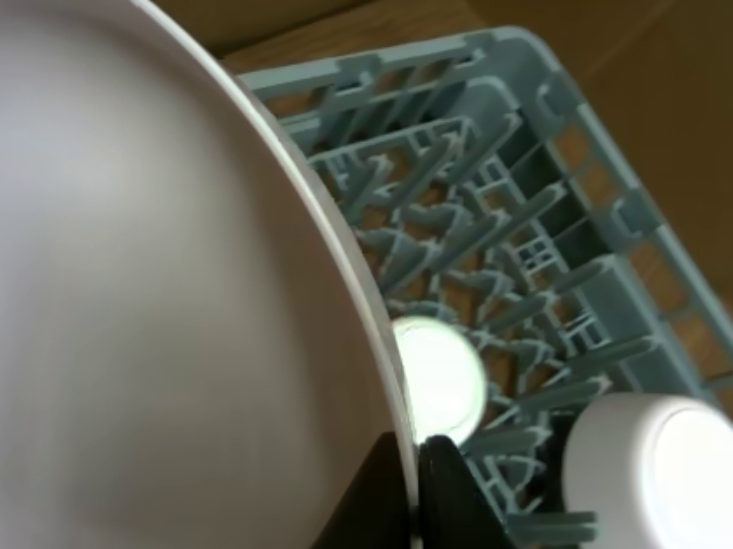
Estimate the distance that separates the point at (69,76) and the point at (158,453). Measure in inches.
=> approximately 3.1 in
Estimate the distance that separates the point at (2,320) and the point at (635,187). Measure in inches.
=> approximately 12.9 in
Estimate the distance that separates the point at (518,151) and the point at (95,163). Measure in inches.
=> approximately 13.2 in
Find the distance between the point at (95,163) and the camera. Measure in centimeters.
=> approximately 11.7 cm
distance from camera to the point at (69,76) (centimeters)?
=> approximately 11.1 cm
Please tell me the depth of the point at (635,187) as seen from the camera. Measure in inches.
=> approximately 13.3 in
